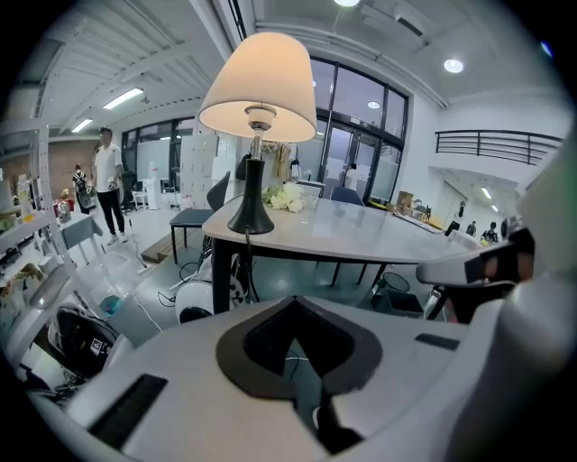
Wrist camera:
depth of the surface at (322, 110)
about 280.2 cm
I want to know how far the surface at (221, 202) is from the camera.
about 102.6 cm
If I'm looking through this camera, how far away is the surface at (215, 231)?
about 23.7 cm
Tell me the distance from the viewpoint to the surface at (376, 162).
about 335.7 cm
Is the surface at (228, 172) in front of the surface at (241, 302), as seen from the camera?
no
Estimate the true distance between the surface at (276, 281) and the surface at (376, 162).
about 420.1 cm
What's the distance between the surface at (322, 110) and the surface at (241, 302)?
about 421.8 cm
